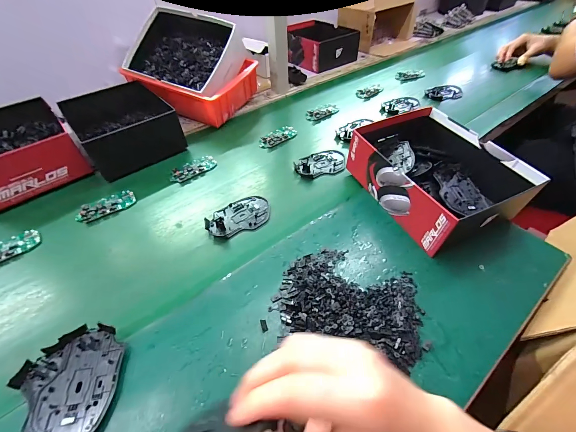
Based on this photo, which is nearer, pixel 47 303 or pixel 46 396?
pixel 46 396

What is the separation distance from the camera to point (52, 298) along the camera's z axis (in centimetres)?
39.2

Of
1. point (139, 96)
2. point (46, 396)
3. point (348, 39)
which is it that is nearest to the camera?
point (46, 396)

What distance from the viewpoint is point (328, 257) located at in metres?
0.418

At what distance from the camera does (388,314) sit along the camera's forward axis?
35.3cm

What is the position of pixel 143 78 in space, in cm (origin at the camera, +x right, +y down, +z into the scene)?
(-35.1, -33.3, 66.2)

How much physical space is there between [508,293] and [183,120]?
29.35 inches

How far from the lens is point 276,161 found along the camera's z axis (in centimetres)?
59.4

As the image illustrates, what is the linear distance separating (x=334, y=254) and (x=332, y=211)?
9.1 cm

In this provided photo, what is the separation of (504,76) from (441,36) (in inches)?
15.20

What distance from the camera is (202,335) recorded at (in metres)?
0.349

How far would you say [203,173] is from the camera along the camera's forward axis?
0.574m

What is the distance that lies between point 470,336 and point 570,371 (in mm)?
89

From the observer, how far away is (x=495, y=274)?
403mm

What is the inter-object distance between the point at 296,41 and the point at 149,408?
1.005m

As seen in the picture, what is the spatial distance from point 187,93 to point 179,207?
11.49 inches

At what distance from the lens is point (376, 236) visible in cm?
45.0

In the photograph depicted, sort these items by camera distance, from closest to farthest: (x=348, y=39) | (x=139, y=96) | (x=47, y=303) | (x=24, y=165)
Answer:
(x=47, y=303), (x=24, y=165), (x=139, y=96), (x=348, y=39)

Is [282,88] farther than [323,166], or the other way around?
[282,88]

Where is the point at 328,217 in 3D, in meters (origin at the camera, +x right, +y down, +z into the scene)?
(0.070, 0.003, 0.474)

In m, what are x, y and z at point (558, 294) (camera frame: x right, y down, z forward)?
(0.365, 0.106, 0.369)

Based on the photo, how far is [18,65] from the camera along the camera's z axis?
0.918 metres
